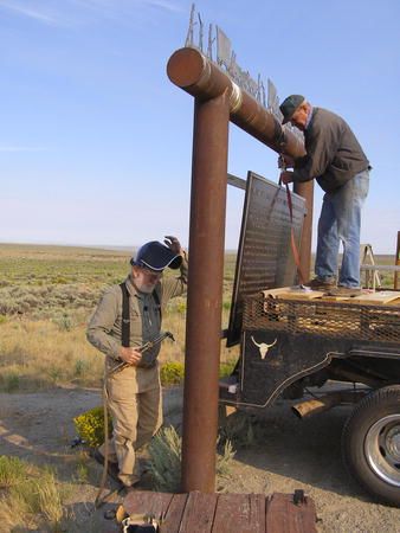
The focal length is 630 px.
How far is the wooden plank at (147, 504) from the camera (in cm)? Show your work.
Edge pixels: (123, 499), (168, 506)
Actual size ≈ 28.1 cm
Size in pixels = √((168 - 123)² + (506 - 499)²) = 46 px
Depth = focal length · actual size / size in pixels = 630 · 28.1 / 46 = 384.8 cm
